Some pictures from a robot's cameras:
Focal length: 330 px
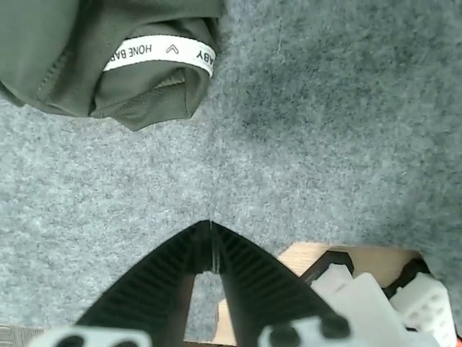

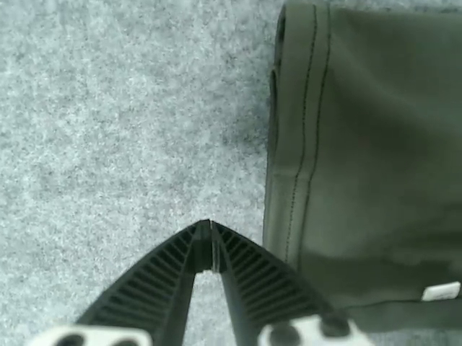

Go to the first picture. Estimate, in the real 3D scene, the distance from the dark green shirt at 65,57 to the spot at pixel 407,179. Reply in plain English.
0.176 m
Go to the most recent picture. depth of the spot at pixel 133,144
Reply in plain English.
About 0.166 m.
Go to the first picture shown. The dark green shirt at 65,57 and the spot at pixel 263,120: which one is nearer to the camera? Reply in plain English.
The dark green shirt at 65,57 is nearer the lens.
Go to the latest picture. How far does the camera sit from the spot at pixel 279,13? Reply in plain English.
0.152 m or so.
